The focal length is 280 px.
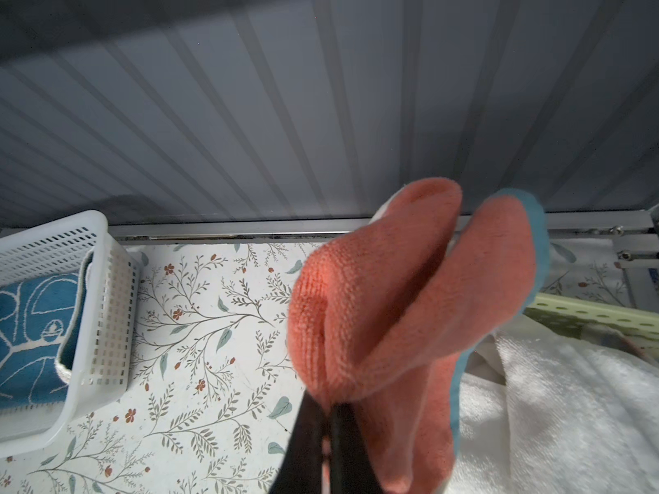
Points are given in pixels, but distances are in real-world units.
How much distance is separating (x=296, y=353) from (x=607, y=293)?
38.7cm

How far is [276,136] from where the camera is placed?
11.18 inches

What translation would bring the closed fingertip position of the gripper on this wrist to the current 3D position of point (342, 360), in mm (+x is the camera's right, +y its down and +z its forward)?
(5, -19, -19)

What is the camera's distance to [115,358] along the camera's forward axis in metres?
0.379

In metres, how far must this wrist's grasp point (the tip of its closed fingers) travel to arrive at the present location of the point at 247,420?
0.308

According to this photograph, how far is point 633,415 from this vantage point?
0.201 m

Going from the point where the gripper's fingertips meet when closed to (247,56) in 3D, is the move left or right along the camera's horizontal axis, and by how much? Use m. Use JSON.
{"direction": "left", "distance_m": 0.061}

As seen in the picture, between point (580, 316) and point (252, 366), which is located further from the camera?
point (252, 366)

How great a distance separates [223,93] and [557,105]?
0.279 metres

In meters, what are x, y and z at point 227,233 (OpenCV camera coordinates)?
(-0.169, -0.022, 0.457)

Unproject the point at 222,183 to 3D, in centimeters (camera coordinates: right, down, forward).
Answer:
(-14.6, -8.1, 37.5)

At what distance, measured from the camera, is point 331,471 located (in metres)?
0.061

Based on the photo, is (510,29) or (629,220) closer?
(510,29)

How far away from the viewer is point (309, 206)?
413 mm

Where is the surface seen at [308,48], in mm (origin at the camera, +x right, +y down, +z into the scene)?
(-15, -135, 199)

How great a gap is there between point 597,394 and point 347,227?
0.302m

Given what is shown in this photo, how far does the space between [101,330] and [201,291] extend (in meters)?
0.123

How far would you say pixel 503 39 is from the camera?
0.594 ft

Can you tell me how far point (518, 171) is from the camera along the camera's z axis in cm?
29.9

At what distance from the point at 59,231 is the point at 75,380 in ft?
0.694

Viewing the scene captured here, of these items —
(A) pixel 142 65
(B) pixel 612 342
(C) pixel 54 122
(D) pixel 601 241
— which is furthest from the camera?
(D) pixel 601 241

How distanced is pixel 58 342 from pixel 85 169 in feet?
0.819

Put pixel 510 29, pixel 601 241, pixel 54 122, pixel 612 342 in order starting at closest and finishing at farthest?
1. pixel 510 29
2. pixel 612 342
3. pixel 54 122
4. pixel 601 241

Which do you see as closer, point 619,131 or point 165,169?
point 619,131

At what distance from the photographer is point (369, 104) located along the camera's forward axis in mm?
237

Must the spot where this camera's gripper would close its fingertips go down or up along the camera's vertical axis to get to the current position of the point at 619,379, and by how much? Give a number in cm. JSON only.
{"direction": "down", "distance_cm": 4.6}

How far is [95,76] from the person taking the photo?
0.237 metres
